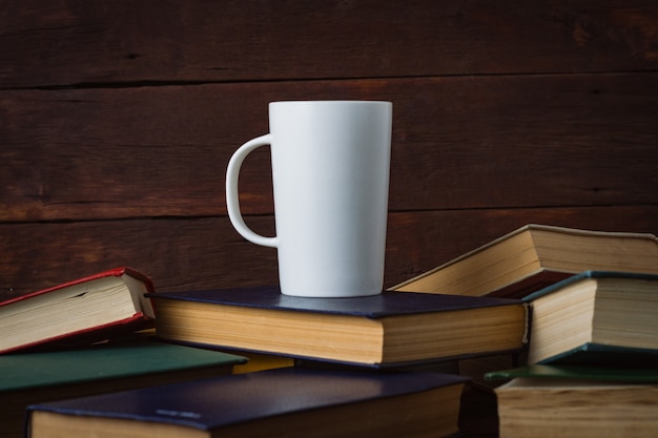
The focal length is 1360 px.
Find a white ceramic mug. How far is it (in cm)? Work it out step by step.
Position in the image: (325, 195)
Edges: (323, 101), (327, 296)
Span in pixels = √((327 − 323)² + (296 − 101)²) = 195 px
Physical span ≈ 12.6 cm
Distance = focal length × physical span / span in pixels = 1360 × 12.6 / 195 = 87.9 cm
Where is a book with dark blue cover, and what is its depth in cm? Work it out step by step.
Position in the image: (344, 325)
Edges: (158, 318), (523, 331)
Span in pixels = √((523 − 158)² + (331 − 318)²) = 365 px
Physical span ≈ 22.0 cm
Distance = focal length × physical span / span in pixels = 1360 × 22.0 / 365 = 82.0 cm
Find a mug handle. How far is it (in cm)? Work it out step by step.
Position in the image: (234, 195)
Edges: (242, 145), (247, 240)
Span in pixels = √((247 − 242)² + (240 − 145)²) = 95 px
Physical span ≈ 6.4 cm
Distance = focal length × physical span / span in pixels = 1360 × 6.4 / 95 = 91.6 cm
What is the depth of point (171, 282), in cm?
110.8
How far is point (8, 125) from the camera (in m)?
1.104
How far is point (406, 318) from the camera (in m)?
0.784
